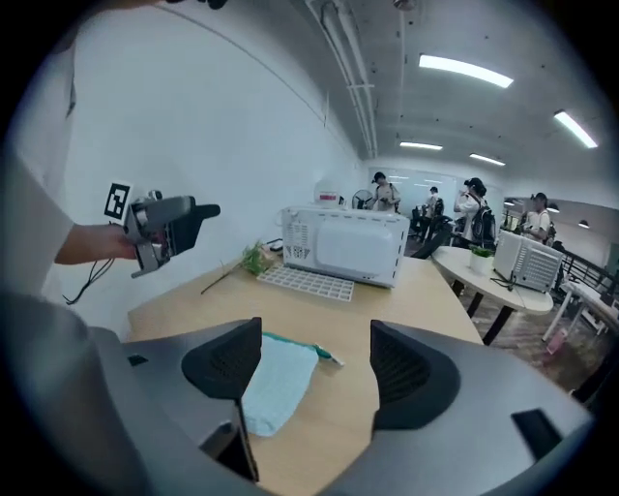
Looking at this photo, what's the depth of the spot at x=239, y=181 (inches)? 31.2 in
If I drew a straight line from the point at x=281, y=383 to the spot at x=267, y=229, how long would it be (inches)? 40.7 in
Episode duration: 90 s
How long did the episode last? The episode lasted 90 s.
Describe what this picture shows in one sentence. A gripper's view of a wooden table in a large room, with a light blue cloth-like item, a white microwave-like appliance and some greenery on it, and several people standing in the background.
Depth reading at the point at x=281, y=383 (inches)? 7.2 in
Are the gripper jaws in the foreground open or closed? open
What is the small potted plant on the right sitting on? It's on the light-topped table at the right, next to another white appliance.
